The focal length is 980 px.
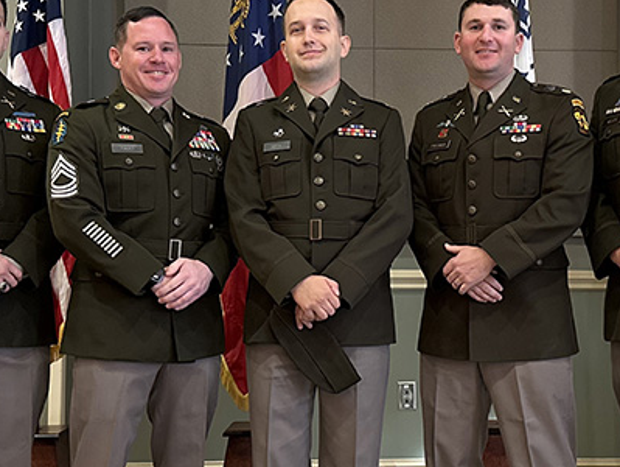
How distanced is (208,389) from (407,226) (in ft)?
2.26

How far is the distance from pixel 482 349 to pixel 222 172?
86 centimetres

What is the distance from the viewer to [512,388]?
2532mm

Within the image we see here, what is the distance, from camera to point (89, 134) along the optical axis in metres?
2.58

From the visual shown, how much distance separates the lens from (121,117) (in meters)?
2.62

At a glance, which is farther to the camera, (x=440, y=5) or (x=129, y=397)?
(x=440, y=5)

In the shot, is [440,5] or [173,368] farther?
[440,5]

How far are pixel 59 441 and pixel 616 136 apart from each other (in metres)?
1.97

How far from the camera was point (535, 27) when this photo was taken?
183 inches

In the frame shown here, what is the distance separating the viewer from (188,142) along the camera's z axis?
8.70 feet

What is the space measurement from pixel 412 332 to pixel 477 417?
1684 mm

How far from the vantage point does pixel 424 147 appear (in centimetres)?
279

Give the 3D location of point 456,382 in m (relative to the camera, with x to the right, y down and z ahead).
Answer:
(0.39, 0.40, 2.62)

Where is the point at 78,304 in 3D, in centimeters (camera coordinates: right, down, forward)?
(-60, 18, 254)

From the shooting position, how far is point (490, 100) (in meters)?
2.69

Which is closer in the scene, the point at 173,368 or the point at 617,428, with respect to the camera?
the point at 173,368

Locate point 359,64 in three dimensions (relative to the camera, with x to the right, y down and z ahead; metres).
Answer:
(0.23, -0.77, 4.57)

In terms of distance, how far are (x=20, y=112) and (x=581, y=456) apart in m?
2.96

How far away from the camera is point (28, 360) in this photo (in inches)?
104

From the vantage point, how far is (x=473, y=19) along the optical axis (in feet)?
8.71

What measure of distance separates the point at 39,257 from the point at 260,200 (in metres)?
0.60
